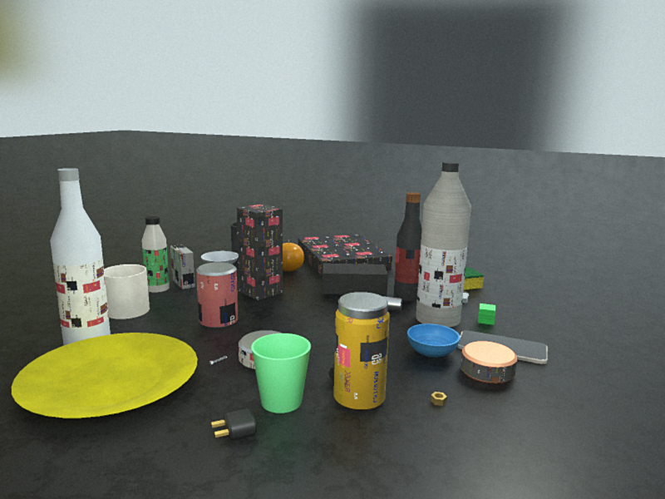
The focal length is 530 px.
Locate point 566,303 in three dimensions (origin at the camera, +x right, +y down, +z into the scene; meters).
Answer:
(0.511, 0.119, 1.155)

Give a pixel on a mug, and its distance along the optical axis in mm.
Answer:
[126,291], 1015 mm

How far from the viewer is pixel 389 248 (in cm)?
156.2

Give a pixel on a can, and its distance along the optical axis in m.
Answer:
(489, 362), 0.812 m

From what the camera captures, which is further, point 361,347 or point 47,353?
point 47,353

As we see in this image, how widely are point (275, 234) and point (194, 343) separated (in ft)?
1.013

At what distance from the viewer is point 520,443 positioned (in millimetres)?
676

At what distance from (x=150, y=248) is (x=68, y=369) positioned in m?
0.372

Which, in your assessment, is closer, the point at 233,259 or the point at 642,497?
the point at 642,497

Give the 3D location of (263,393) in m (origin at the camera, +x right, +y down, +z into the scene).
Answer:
(-0.096, 0.199, 0.729)

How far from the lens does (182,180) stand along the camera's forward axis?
108.59 inches

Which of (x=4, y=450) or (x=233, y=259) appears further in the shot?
(x=233, y=259)

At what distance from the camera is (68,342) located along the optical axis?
89.7 cm

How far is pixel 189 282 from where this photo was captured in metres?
1.196

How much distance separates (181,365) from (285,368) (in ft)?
0.705

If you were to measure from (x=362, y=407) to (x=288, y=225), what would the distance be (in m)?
1.138

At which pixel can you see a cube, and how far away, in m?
(486, 313), 1.033 m

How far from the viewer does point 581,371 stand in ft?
2.832

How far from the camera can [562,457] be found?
652 mm

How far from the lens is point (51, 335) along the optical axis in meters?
0.949
